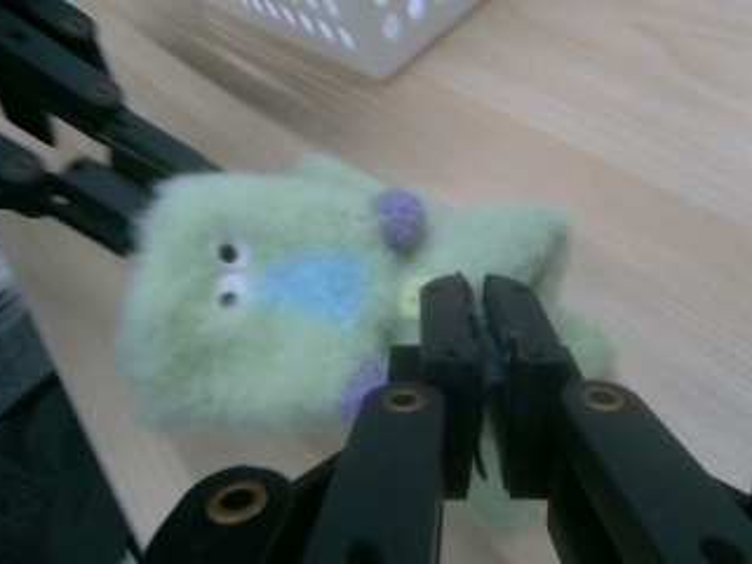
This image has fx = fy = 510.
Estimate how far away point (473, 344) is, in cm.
7.9
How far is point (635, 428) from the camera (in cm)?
6.3
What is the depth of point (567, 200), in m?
0.172
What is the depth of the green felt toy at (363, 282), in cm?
11.4
